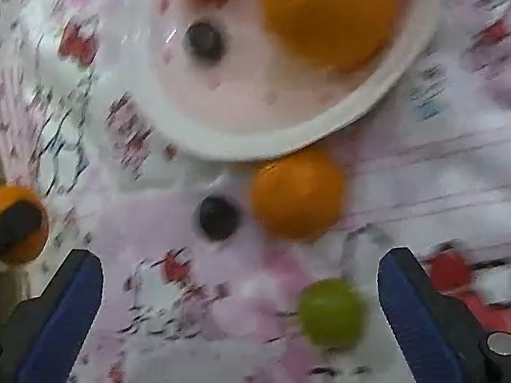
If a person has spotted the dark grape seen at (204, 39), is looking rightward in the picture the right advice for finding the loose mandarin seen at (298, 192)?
yes

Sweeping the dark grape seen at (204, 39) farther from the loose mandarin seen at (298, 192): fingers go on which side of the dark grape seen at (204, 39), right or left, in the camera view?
right

